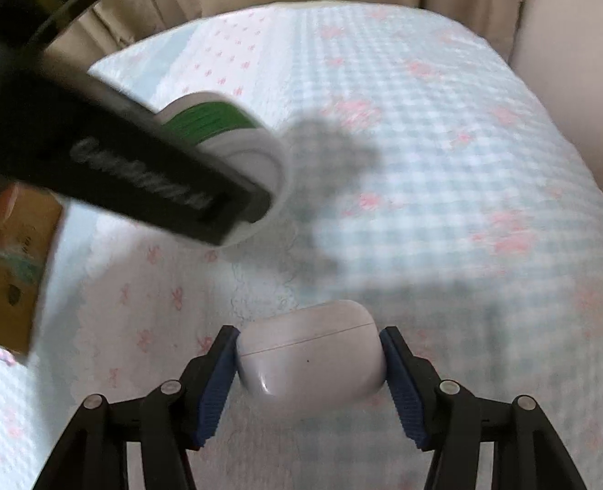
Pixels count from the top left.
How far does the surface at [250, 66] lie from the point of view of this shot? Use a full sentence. From where the picture was taken, the surface at [250, 66] is about 27.6 cm away.
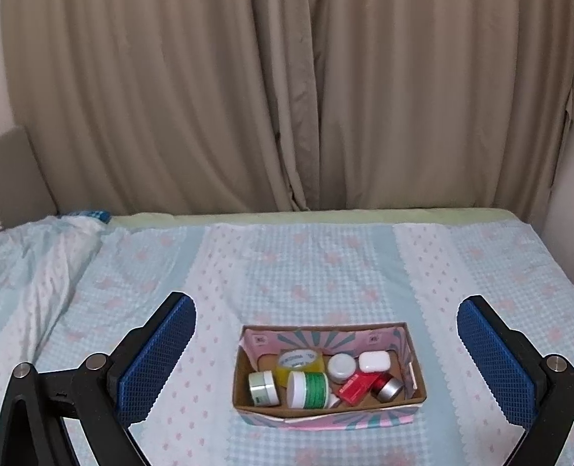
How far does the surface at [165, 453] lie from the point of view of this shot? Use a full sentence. From where the picture was taken, the surface at [165, 453] is about 44.0 cm away.
